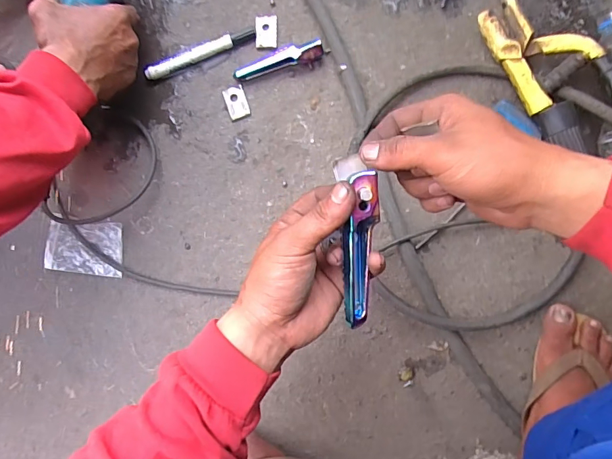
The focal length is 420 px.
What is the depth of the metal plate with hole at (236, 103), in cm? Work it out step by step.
Opposite edges: (230, 86), (242, 119)
True size across the line of sight: about 4.1 cm
Size in the image = sqrt((242 - 230)^2 + (119 - 86)^2) = 35 px
Distance from the camera = focal length * true size / size in the image = 420 * 4.1 / 35 = 49.2 cm
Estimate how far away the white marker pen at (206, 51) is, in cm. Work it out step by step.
Opposite edges: (144, 77), (255, 32)
True size across the line of sight: about 14.2 cm
Size in the image = sqrt((255 - 144)^2 + (77 - 32)^2) = 120 px
Distance from the camera = focal length * true size / size in the image = 420 * 14.2 / 120 = 49.7 cm
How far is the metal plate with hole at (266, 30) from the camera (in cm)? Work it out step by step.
Opposite edges: (266, 15), (266, 49)
True size across the line of sight: about 4.0 cm
Size in the image = 49 - 15 = 34 px
Distance from the camera = focal length * true size / size in the image = 420 * 4.0 / 34 = 49.4 cm
